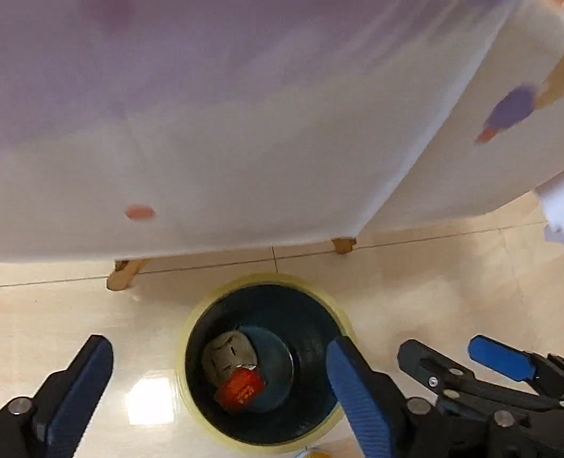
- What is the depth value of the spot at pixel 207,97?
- 3.6 inches.
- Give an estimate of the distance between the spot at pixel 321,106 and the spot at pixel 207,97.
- 1.5 inches.
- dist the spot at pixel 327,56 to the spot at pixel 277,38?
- 0.6 inches.
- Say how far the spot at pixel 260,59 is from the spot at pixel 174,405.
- 23.4 inches.
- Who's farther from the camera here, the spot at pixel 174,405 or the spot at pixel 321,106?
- The spot at pixel 174,405.
